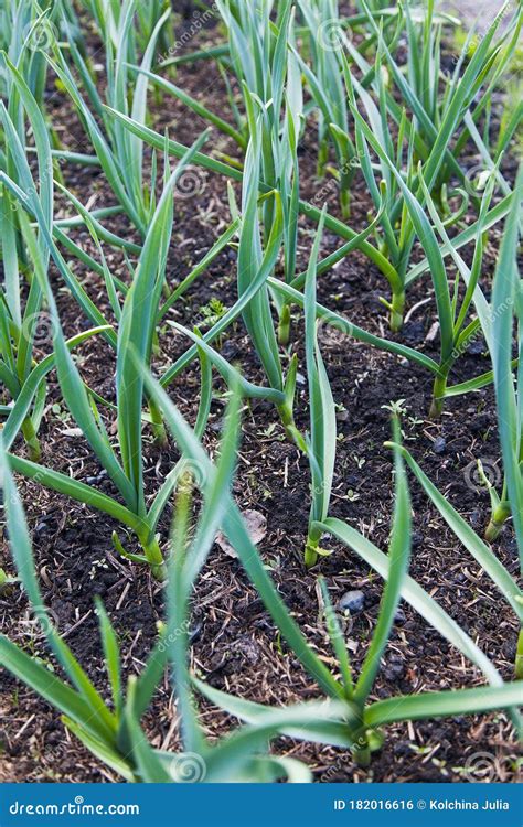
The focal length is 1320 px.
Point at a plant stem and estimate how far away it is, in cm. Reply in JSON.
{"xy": [157, 423], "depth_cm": 115.9}
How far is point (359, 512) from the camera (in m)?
1.124
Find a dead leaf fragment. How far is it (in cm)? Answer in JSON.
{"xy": [252, 528], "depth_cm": 112.0}
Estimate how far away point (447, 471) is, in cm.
115.3
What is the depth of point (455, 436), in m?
1.182
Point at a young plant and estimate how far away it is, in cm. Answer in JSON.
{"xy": [318, 416], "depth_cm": 99.3}
